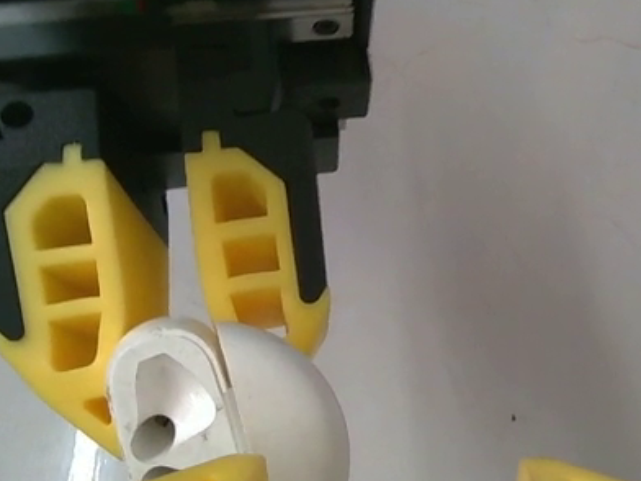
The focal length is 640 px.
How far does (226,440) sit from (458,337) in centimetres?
26.3

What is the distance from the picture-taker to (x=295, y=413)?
0.11 metres

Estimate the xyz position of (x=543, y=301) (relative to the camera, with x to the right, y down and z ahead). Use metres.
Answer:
(0.133, 0.036, 0.370)

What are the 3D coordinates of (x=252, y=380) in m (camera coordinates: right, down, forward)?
(-0.011, 0.023, 0.108)

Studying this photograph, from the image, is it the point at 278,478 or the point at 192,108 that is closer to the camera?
the point at 278,478

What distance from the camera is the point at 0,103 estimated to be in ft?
0.44

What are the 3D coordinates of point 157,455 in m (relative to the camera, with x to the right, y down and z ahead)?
(-0.029, 0.038, 0.116)

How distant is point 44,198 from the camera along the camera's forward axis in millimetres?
130

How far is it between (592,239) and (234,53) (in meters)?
0.32

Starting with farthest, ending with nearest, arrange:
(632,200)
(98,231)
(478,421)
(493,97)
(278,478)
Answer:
(493,97), (632,200), (478,421), (98,231), (278,478)

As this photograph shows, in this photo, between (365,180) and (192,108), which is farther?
(365,180)

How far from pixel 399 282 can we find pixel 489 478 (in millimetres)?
123

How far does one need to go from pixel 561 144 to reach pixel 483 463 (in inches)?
9.30

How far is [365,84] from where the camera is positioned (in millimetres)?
155

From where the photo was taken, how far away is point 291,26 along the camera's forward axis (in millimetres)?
143

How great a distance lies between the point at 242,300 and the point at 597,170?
1.193ft

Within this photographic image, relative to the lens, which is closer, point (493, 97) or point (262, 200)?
point (262, 200)

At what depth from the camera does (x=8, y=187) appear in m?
0.13

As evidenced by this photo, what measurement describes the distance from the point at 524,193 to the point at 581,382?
13.4cm

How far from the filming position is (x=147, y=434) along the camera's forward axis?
0.388 feet

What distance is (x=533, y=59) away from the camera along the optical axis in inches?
19.43

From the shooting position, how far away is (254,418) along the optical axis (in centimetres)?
10.7

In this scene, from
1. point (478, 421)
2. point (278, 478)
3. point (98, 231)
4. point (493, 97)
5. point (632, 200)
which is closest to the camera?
point (278, 478)
